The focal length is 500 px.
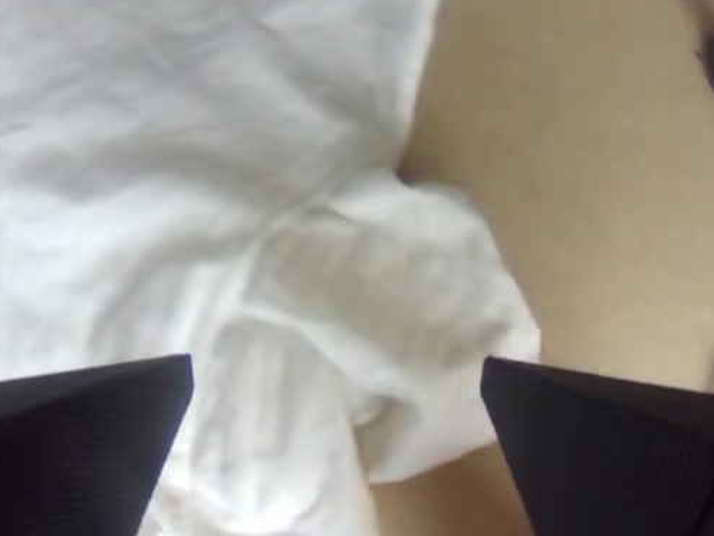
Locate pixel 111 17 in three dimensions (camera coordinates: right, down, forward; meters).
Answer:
(-0.145, -0.147, 0.241)

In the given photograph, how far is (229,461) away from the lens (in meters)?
0.186

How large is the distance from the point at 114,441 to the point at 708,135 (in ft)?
1.006

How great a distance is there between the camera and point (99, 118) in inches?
9.18

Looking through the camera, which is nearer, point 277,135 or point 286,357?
point 286,357

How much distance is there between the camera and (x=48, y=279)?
220 mm

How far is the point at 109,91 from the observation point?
9.26 inches

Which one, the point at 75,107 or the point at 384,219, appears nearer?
the point at 384,219

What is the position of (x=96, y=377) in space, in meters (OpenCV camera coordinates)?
(-0.043, 0.019, 0.073)

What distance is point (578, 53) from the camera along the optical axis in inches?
9.14

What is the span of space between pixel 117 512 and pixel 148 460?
1.5 cm

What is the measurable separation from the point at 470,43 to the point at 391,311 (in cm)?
15.1

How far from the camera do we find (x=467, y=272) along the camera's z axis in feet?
0.576

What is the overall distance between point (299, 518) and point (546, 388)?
140 mm

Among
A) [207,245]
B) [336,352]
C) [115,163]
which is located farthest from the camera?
[115,163]

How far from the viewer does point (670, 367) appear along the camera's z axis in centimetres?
21.4

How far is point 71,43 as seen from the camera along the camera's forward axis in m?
0.240

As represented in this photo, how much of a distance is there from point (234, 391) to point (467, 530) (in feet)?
0.422

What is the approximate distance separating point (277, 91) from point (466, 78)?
9.4 cm

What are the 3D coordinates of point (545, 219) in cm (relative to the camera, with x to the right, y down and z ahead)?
(9.0, -2.2, 22.4)

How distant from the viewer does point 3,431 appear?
0.047 m

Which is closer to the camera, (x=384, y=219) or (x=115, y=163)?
(x=384, y=219)

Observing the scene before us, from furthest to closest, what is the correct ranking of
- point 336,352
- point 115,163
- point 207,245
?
1. point 115,163
2. point 207,245
3. point 336,352
